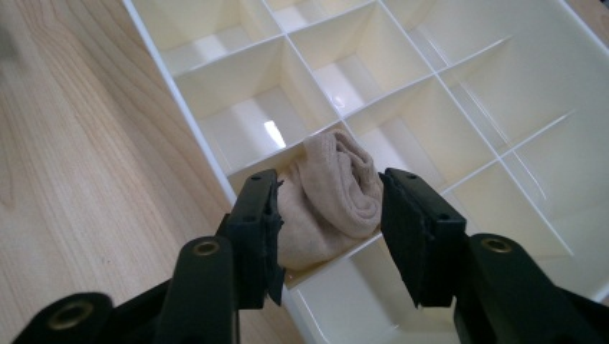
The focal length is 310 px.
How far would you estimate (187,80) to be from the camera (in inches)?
6.11

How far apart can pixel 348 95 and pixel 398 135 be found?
44 millimetres

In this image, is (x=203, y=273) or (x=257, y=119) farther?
(x=257, y=119)

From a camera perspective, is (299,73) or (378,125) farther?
(378,125)

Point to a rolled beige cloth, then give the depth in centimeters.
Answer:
(333, 197), 14.2 centimeters

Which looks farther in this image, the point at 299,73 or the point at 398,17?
the point at 398,17

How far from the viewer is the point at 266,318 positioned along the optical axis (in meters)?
0.17

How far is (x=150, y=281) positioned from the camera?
0.17 meters

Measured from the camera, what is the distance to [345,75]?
0.718 ft

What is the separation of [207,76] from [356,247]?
0.374 feet

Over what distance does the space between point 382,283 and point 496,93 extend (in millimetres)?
146

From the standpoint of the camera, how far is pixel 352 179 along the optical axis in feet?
0.48

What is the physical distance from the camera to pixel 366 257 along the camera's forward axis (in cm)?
18.2

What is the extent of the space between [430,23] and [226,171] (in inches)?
7.12

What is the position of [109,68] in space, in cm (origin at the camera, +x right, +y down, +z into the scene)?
(-12.5, -6.7, 19.9)

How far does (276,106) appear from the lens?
204mm

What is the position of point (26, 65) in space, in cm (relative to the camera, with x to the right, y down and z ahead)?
(-17.2, -6.6, 19.3)

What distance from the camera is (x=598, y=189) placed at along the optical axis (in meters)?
0.18
